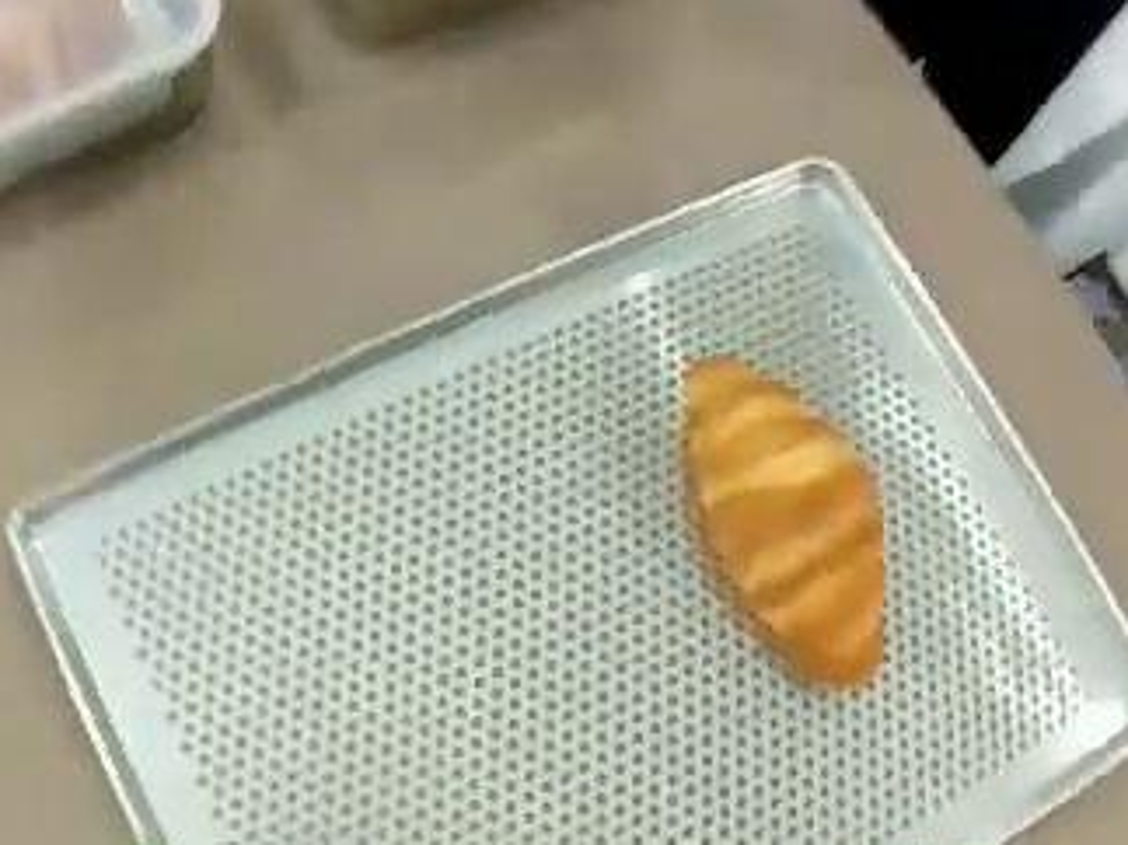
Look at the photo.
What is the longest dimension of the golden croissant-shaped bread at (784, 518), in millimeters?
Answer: 117
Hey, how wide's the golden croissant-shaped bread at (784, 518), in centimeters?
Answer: 7.6
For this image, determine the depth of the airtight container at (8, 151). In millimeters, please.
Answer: 489
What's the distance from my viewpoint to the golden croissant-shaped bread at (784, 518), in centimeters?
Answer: 48.2
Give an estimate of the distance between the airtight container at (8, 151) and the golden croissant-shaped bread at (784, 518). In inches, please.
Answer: 14.0
